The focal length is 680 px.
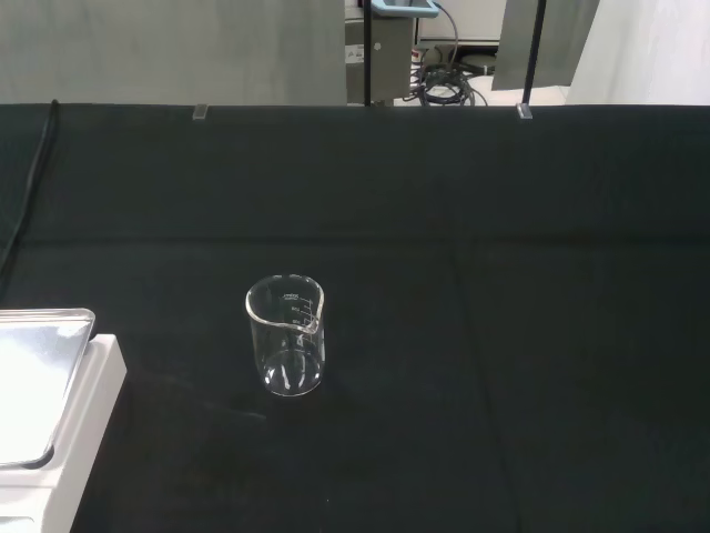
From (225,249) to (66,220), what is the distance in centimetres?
20.7

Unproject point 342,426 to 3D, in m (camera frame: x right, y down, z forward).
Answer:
(-0.014, 0.142, 0.602)

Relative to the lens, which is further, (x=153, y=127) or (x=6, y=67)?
(x=6, y=67)

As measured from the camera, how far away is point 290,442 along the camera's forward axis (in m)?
0.59

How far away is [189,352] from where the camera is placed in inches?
26.27

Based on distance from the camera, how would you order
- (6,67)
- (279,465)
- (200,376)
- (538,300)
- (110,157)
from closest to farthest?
(279,465) < (200,376) < (538,300) < (110,157) < (6,67)

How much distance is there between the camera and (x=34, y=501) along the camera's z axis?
48.4 centimetres

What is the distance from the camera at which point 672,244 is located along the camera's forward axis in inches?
31.40

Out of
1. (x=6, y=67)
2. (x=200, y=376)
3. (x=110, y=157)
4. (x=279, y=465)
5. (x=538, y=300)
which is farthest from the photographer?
(x=6, y=67)

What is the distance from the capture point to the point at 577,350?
67.2 cm

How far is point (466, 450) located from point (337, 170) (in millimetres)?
455

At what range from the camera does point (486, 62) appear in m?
2.60

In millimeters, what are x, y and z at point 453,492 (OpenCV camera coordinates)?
(78, 183, 555)

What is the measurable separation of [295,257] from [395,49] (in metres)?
1.44

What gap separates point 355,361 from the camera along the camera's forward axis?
660 millimetres

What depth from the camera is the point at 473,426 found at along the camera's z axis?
604 millimetres

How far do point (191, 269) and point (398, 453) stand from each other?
0.33 m

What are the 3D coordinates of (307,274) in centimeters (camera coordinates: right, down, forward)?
(-5.6, 0.8, 75.5)

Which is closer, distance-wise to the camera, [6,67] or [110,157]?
[110,157]

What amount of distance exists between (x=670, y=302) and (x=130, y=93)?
1.29 metres

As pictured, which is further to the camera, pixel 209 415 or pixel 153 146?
pixel 153 146

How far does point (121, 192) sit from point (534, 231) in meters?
0.52

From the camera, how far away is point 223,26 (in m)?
1.51
